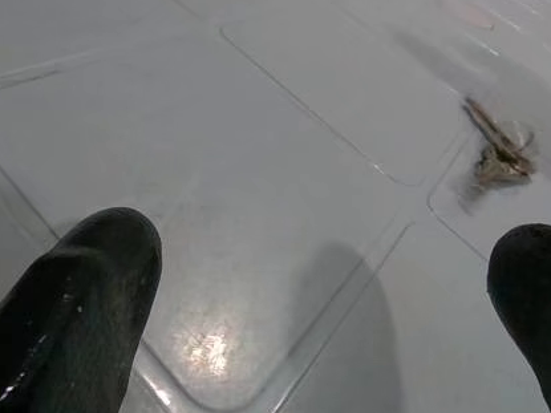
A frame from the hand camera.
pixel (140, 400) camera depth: 9.8 centimeters
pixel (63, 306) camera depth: 6.7 centimeters
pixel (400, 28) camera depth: 31.9 centimeters
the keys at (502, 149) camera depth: 24.0 centimeters
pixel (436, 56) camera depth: 30.2 centimeters
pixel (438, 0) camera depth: 40.5 centimeters
